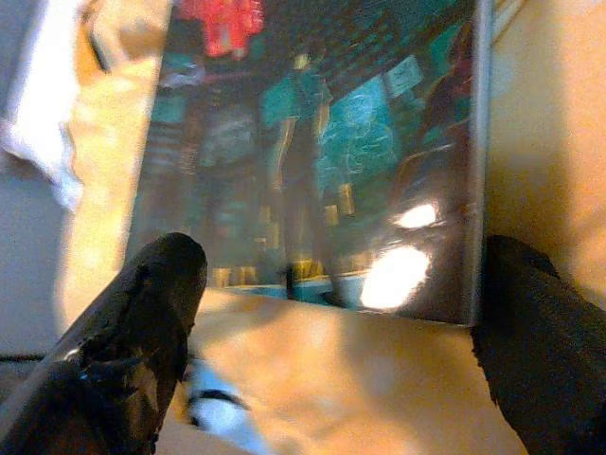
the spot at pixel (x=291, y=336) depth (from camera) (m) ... 0.131
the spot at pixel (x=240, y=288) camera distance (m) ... 0.138
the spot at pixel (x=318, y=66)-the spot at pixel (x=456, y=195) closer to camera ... spot at pixel (x=456, y=195)
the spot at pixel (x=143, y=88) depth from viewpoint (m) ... 0.216
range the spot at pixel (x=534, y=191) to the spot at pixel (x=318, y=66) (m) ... 0.067
